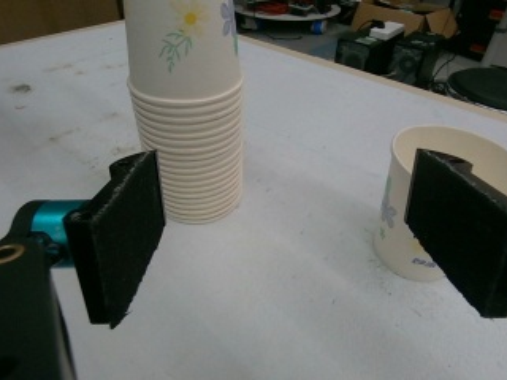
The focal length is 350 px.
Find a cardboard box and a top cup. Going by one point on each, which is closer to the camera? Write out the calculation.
Cardboard box: pixel (422, 16), depth ≈ 218.5 cm
Top cup: pixel (179, 30), depth ≈ 17.3 cm
Depths: 17.3 < 218.5
Closer to the camera: top cup
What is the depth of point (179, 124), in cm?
20.3
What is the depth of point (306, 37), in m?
2.791
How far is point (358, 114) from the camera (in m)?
0.396
